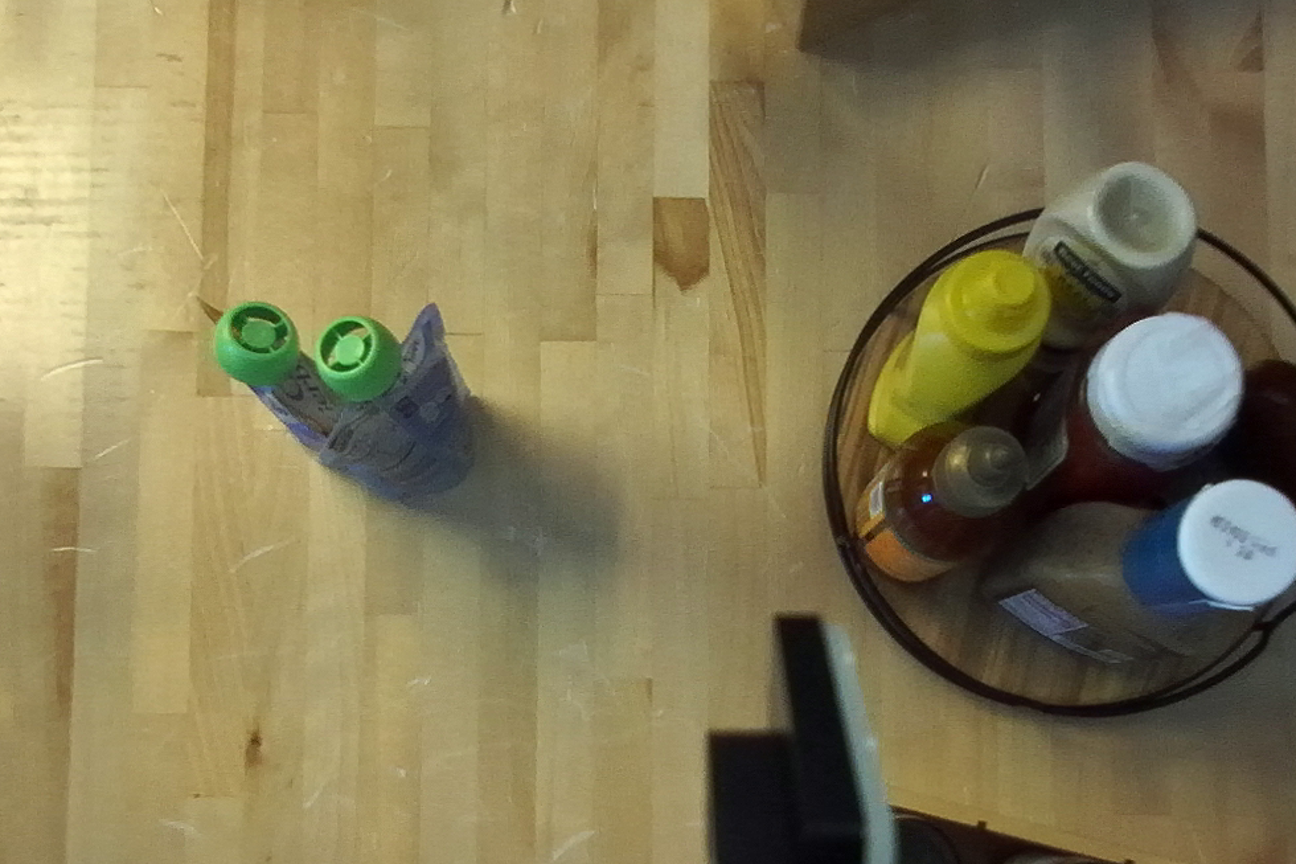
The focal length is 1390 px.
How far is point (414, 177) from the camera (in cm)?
69.8
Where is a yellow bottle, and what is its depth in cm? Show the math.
Pixel: (983, 312)
Endpoints: (915, 326), (1004, 381)
Apparent span = √((1004 - 915)² + (381 - 326)²) = 105 px
Real span ≈ 4.1 cm
Depth = focal length × real span / apparent span = 1390 × 4.1 / 105 = 54.3 cm
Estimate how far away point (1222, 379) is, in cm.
51.0
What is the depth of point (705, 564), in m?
0.68
